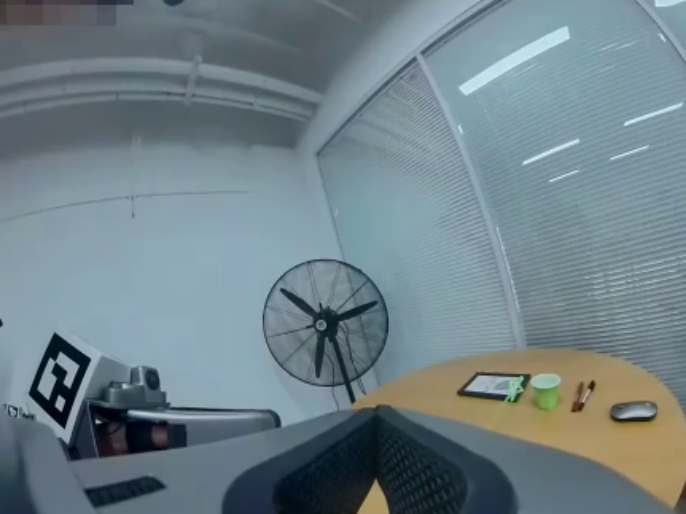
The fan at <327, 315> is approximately 75.7 cm in width.
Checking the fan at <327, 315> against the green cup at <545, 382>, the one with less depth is the green cup.
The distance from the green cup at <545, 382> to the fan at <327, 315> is 116.7 cm.
